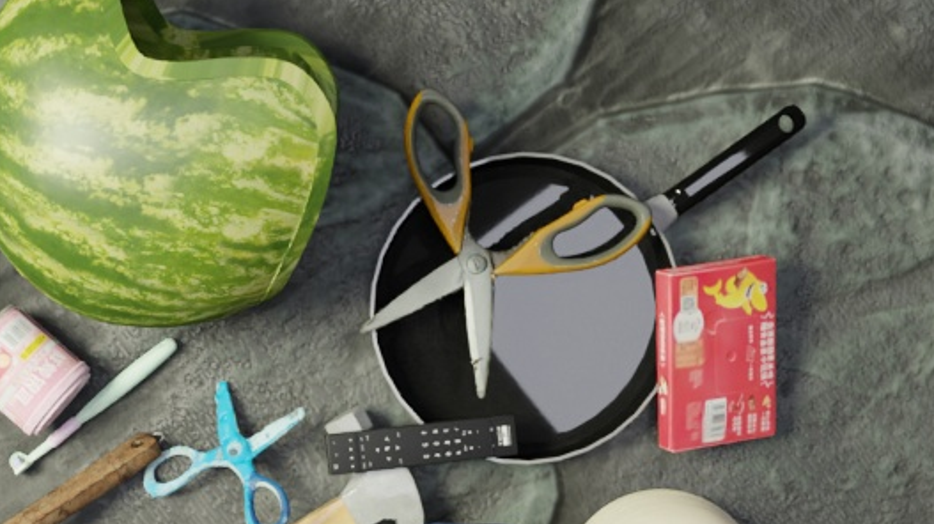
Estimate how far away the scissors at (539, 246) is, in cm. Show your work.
Edges: (407, 107), (648, 232)
Real span across the view ≈ 19.5 cm
Span in the image = √((648 - 407)² + (232 - 107)²) = 271 px
Focal length ≈ 1630 px
Depth = focal length × real span / span in the image = 1630 × 19.5 / 271 = 117.3 cm
